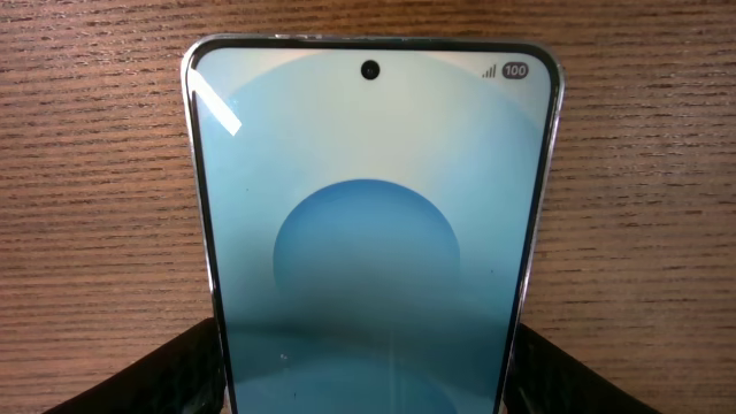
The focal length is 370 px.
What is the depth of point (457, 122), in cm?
7.2
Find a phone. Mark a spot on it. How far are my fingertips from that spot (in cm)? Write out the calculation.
Where the fingertips would meet: pixel (364, 340), depth: about 9.5 cm
Phone: pixel (374, 138), depth: about 7.3 cm
Ahead = object depth - fingertip depth = 7.3 - 9.5 = -2.2 cm
Right of the fingertips: about 0.2 cm
Down from the fingertips: about -4.7 cm
Total distance = sqrt(ahead^2 + right^2 + down^2) = sqrt((-2.2)^2 + 0.2^2 + (-4.7)^2) = 5.2 cm
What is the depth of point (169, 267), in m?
0.092
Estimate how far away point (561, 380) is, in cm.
6.9
